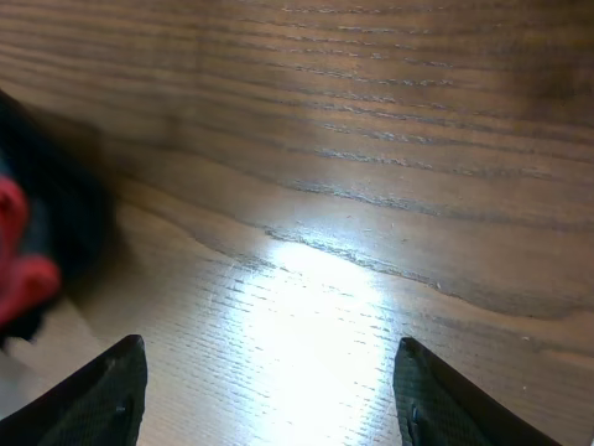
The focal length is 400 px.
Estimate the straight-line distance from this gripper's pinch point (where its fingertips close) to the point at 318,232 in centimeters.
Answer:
9.7

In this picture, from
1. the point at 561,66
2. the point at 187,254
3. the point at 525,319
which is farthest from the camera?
the point at 187,254

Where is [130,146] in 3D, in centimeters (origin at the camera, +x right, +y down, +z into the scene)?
(-8.8, -4.0, 20.6)

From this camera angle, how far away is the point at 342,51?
159mm

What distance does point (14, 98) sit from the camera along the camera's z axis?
22.3cm

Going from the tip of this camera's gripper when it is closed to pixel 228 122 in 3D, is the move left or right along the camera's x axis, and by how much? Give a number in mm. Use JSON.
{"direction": "left", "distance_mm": 25}

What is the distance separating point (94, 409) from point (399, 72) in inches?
5.72

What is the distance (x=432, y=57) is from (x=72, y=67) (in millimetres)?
178

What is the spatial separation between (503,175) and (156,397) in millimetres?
239

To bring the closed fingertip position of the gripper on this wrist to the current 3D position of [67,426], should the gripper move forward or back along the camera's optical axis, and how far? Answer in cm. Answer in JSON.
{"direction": "back", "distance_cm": 3.4}

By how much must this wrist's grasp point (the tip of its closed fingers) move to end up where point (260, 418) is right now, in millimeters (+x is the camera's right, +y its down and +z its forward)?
(-15, 79, 138)

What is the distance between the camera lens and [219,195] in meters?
0.197

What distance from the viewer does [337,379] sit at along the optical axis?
0.677 ft

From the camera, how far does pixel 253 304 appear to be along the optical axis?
210 millimetres

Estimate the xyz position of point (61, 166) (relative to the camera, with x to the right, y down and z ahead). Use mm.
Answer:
(-132, -31, 215)

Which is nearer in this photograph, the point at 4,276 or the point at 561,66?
the point at 561,66

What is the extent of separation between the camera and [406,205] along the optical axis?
0.554 ft

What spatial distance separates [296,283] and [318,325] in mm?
24

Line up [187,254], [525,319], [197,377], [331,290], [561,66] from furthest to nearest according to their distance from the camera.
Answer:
[197,377] > [187,254] > [331,290] > [525,319] > [561,66]

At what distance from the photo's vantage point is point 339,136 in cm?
16.9

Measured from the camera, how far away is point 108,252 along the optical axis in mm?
233

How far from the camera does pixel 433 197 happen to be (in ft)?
0.540

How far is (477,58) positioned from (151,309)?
8.17 inches

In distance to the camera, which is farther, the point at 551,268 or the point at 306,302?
the point at 306,302

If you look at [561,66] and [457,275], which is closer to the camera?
[561,66]

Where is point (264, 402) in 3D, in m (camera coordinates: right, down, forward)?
(-0.019, 0.102, 0.228)
